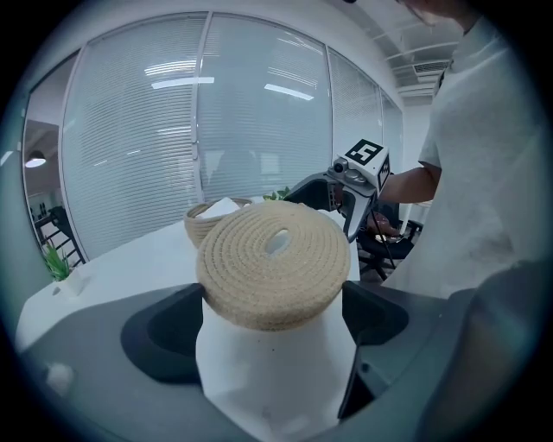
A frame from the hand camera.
Has point (167, 208) got more than 10 in of space between it and the camera?
yes
Report the depth value at point (256, 286). [inches]
4.2
Point (215, 318) to point (187, 244), how far? [inches]
9.3
What depth would a depth sensor at the camera report for point (215, 318)? [inches]
5.7
Which has the lower depth value, point (187, 244) or point (252, 193)?
point (187, 244)
